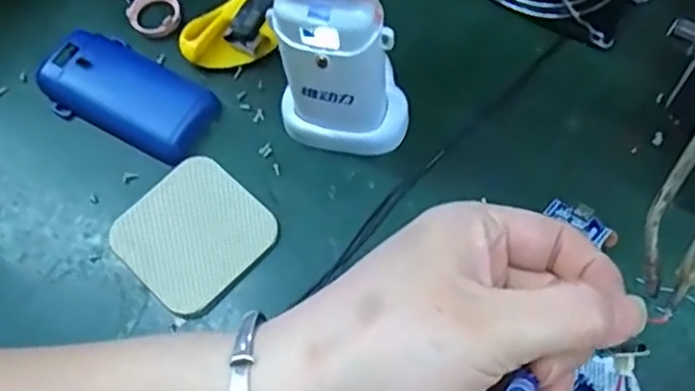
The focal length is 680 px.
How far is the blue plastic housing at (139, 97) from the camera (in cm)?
35.4
